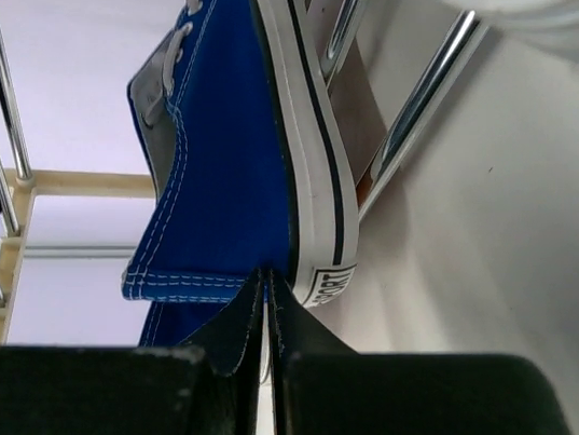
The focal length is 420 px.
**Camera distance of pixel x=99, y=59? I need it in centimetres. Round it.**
approx. 49 centimeters

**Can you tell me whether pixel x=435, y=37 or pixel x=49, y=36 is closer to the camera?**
pixel x=435, y=37

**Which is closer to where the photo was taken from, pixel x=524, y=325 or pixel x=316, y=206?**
pixel x=524, y=325

